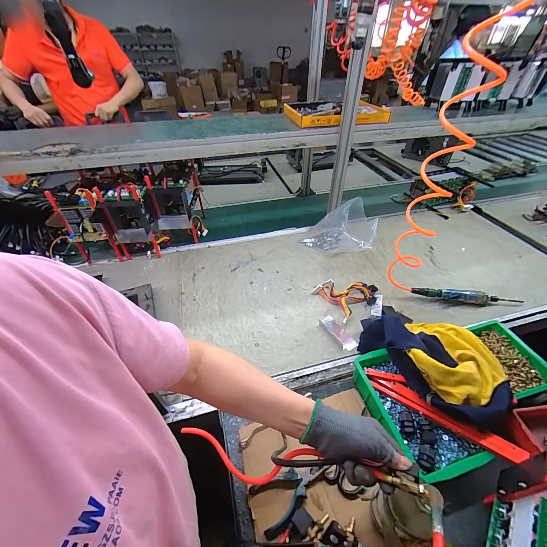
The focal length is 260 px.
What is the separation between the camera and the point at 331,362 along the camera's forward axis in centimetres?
69.1

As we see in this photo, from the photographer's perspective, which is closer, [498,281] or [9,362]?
[9,362]

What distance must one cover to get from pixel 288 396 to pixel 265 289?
0.541 m

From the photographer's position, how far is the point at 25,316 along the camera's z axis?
0.186 m

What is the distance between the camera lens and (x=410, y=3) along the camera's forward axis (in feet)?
2.773

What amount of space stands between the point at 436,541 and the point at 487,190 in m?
1.702

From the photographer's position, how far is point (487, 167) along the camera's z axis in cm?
151.6

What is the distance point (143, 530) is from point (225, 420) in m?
0.368

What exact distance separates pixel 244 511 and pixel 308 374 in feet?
0.982

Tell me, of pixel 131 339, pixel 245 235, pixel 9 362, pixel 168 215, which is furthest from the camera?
pixel 245 235

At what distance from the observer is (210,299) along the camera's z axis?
2.838 feet

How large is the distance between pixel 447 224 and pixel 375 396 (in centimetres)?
96.7

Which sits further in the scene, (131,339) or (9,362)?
(131,339)

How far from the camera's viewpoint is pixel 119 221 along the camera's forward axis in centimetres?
89.0

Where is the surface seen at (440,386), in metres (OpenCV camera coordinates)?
(0.331, 0.225, 0.513)

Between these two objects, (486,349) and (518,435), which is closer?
(518,435)

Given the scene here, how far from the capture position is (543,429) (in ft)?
1.793

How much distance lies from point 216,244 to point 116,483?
911mm

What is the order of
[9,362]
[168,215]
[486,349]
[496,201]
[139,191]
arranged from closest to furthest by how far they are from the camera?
[9,362], [486,349], [139,191], [168,215], [496,201]

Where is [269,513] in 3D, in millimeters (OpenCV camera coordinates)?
(-7, 422, 455)

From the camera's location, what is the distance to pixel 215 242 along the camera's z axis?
1.080 meters

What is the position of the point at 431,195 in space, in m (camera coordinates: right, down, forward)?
(0.384, -0.189, 0.628)

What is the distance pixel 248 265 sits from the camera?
38.96 inches
